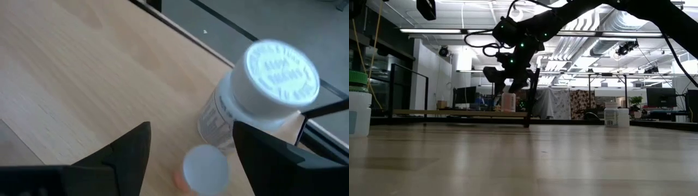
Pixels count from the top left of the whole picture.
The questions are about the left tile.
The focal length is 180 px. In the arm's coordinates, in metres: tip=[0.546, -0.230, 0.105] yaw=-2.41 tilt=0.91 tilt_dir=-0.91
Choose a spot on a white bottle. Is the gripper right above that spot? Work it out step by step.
White bottle: pixel (256, 103)
Going straight down, the gripper lands at: (184, 149)
Error right in the picture ≈ 0.027 m
Error up in the picture ≈ 0.004 m
Picture right, in the arm's axes = (cos(yaw), sin(yaw)) = (cos(-2.41), sin(-2.41)) = (-0.744, -0.668)
Picture up, in the arm's axes = (-sin(yaw), cos(yaw)) = (0.668, -0.744)
Move = error right · picture right + error up · picture up = 0.027 · (-0.744, -0.668) + 0.004 · (0.668, -0.744) = (-0.017, -0.021) m
New position = tip + move = (0.546, -0.230) + (-0.017, -0.021) = (0.529, -0.251) m
Length of the move = √((-0.017)² + (-0.021)²) = 0.027 m
Lined up (within 0.02 m)? 0.027 ≥ 0.02, so no
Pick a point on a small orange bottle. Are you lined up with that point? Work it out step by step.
Small orange bottle: pixel (203, 168)
Going straight down, the gripper lands at: (184, 149)
Error right in the picture ≈ 0.002 m
Error up in the picture ≈ -0.025 m
Picture right, in the arm's axes = (cos(yaw), sin(yaw)) = (cos(-2.41), sin(-2.41)) = (-0.744, -0.668)
Picture up, in the arm's axes = (-sin(yaw), cos(yaw)) = (0.668, -0.744)
Move = error right · picture right + error up · picture up = 0.002 · (-0.744, -0.668) + (-0.025) · (0.668, -0.744) = (-0.018, 0.017) m
New position = tip + move = (0.546, -0.230) + (-0.018, 0.017) = (0.528, -0.213) m
Length of the move = √((-0.018)² + 0.017²) = 0.025 m
Lined up (within 0.02 m)? 0.025 ≥ 0.02, so no
